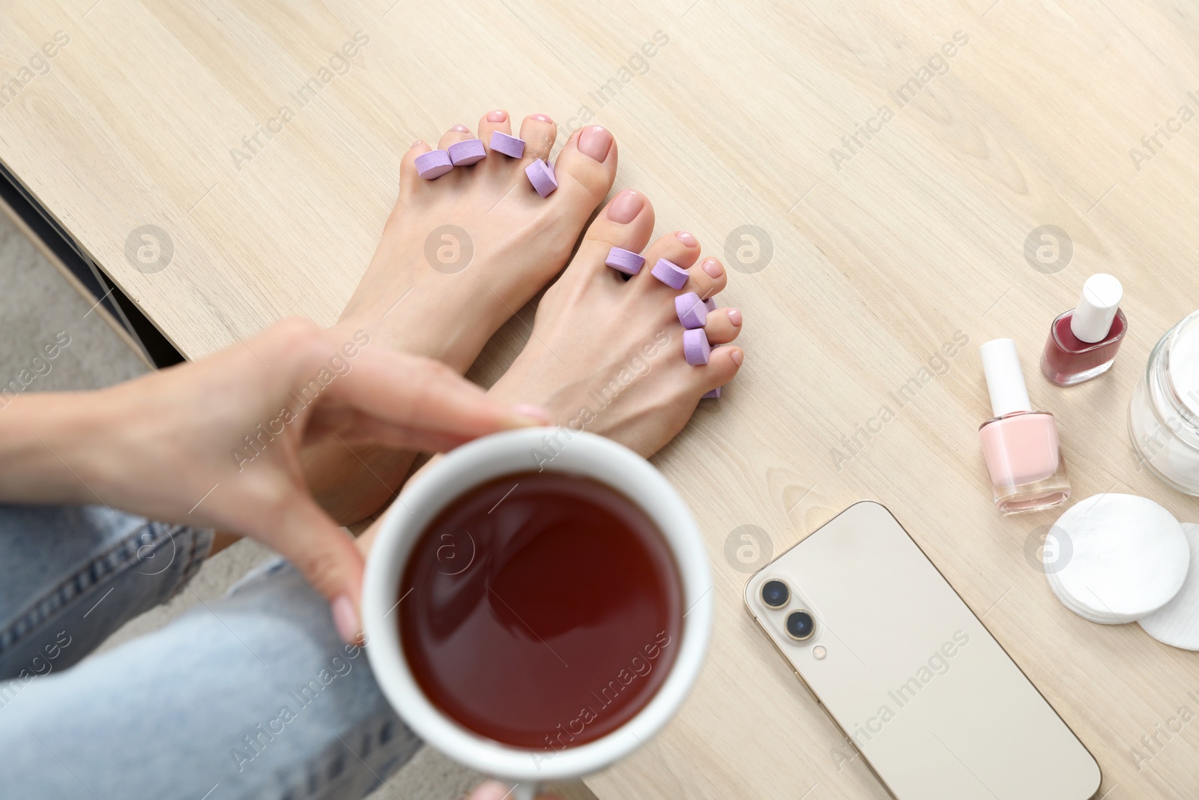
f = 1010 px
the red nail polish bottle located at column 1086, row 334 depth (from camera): 38.6 cm
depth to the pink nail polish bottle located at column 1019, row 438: 39.9 cm
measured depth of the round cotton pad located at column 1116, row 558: 40.0 cm
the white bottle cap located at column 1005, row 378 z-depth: 40.5 cm
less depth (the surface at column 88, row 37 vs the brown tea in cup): The brown tea in cup
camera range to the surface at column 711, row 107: 44.3 cm
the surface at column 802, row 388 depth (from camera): 42.6 cm
